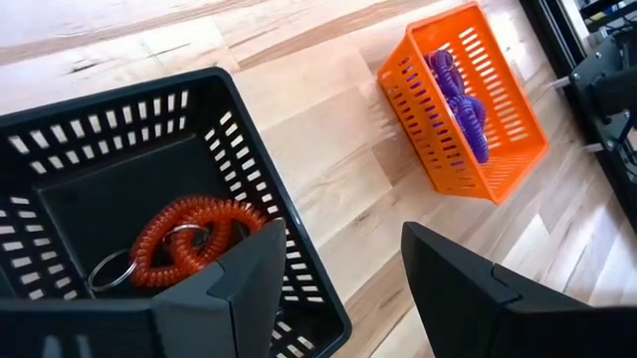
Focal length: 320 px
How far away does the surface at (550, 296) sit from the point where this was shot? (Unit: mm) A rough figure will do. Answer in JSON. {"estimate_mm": 61}
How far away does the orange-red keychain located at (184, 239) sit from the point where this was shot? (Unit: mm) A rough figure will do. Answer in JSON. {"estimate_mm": 175}
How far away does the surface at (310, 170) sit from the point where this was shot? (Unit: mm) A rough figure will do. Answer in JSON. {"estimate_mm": 240}
